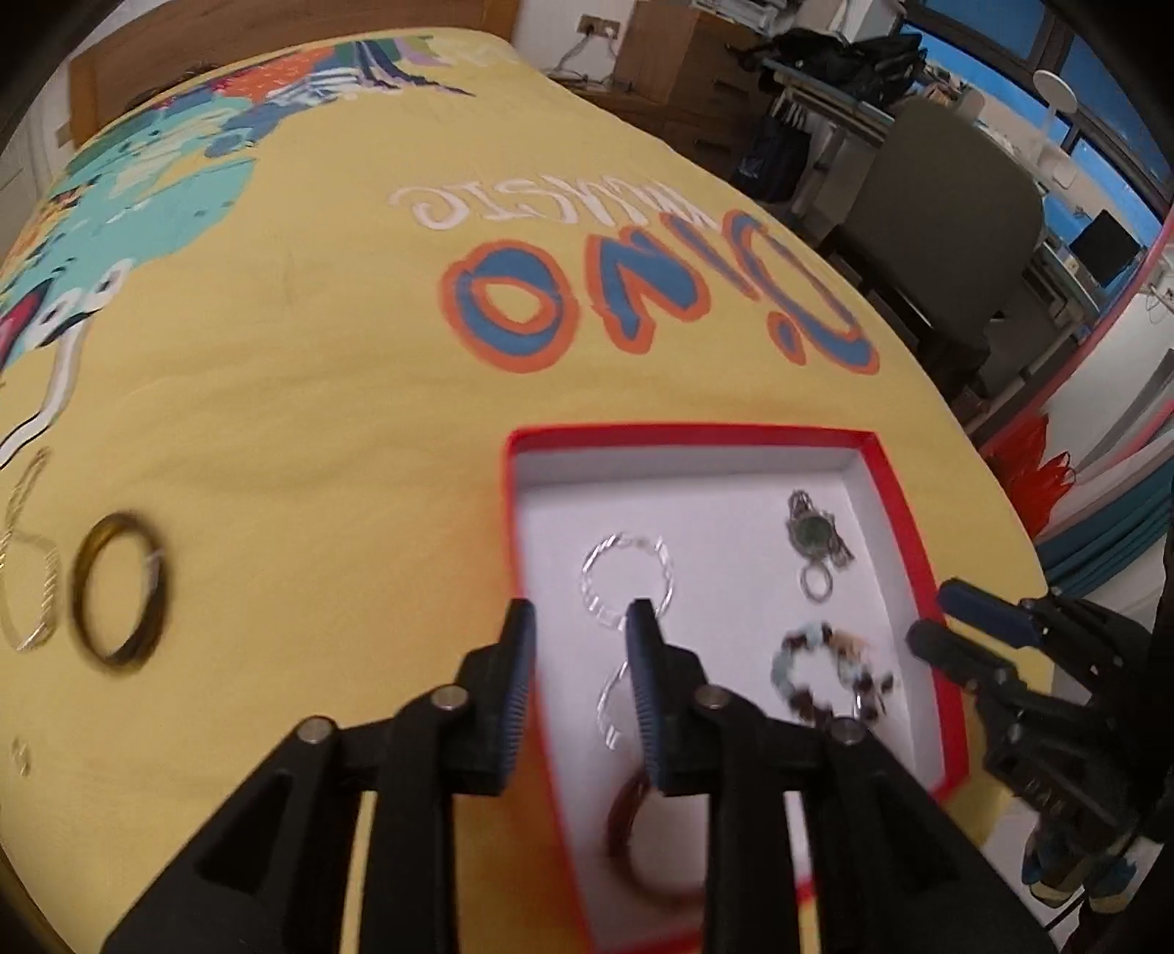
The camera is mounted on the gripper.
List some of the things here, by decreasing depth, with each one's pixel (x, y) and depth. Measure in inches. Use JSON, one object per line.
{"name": "white box with red rim", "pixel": [716, 497], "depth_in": 8.5}
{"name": "silver keychain", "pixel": [813, 533], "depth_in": 8.2}
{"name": "small ring", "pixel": [594, 604], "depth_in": 7.1}
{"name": "silver keychain", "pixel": [608, 617], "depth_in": 7.0}
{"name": "brown bangle", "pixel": [631, 797], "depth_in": 5.6}

